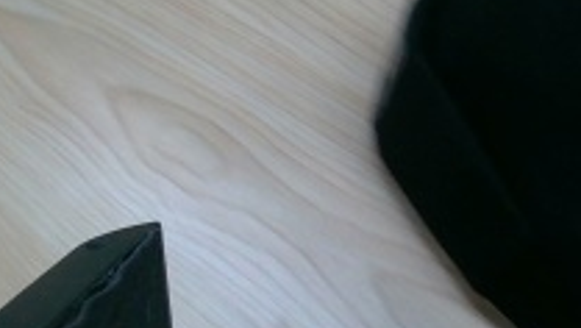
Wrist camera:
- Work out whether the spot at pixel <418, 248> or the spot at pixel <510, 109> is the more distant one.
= spot at pixel <418, 248>
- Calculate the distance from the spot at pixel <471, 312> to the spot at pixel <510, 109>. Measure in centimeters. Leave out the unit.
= 5.3
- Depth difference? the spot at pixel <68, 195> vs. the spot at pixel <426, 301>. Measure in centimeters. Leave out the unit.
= 2.4
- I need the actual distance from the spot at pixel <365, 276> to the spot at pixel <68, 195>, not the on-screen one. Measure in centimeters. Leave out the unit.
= 8.4
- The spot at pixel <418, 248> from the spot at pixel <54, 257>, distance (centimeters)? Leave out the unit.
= 9.4
